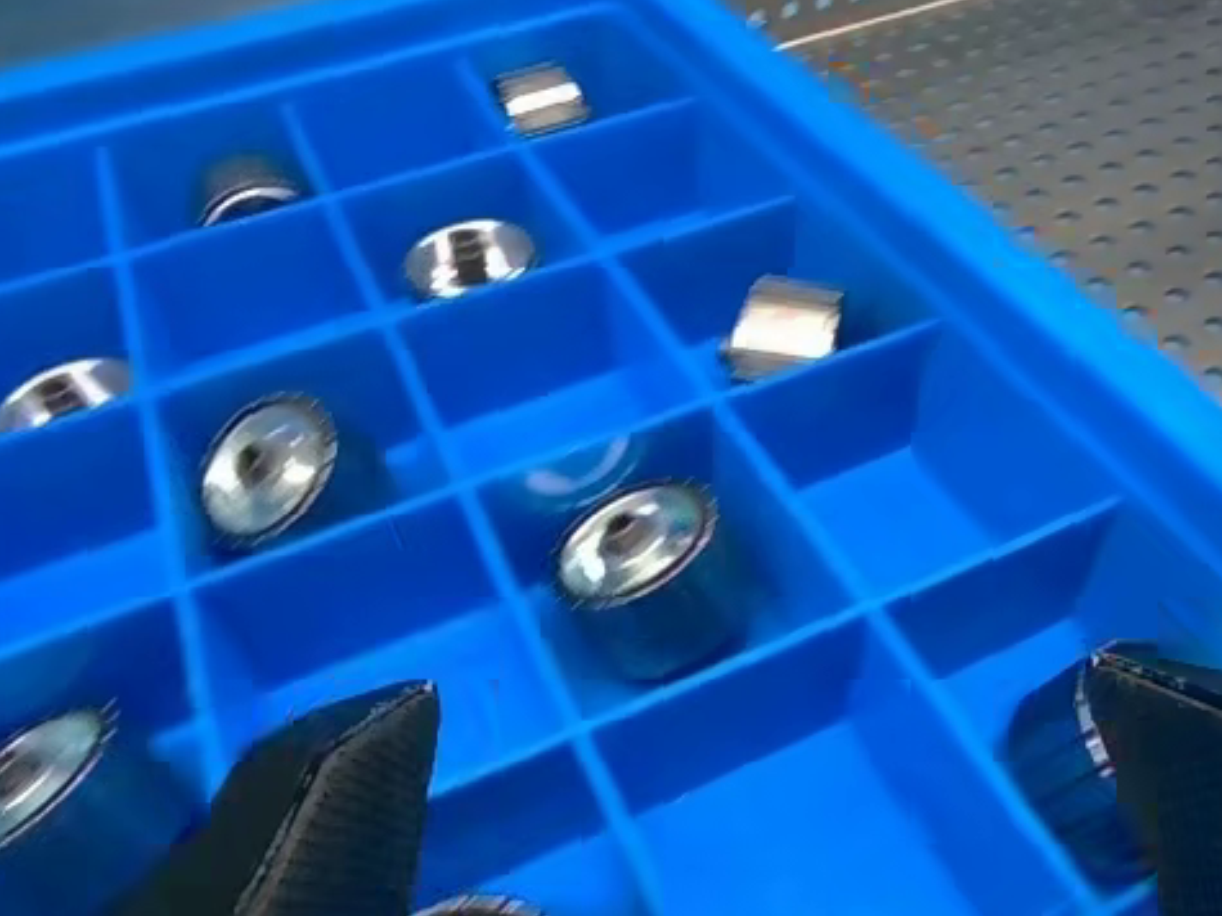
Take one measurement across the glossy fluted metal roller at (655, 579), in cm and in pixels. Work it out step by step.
Actual size ~ 3.0 cm
Opposite edges: (571, 611), (728, 552)
Apparent size = sqrt((728 - 571)**2 + (611 - 552)**2) = 168 px
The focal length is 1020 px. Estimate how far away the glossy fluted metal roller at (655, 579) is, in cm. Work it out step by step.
Distance = focal length * actual size / apparent size = 1020 * 3.0 / 168 = 18.2 cm
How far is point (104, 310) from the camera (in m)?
0.235
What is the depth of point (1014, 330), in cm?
18.5
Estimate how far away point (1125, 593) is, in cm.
17.8
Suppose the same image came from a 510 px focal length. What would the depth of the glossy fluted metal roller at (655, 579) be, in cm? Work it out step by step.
Distance = focal length * actual size / apparent size = 510 * 3.0 / 168 = 9.1 cm
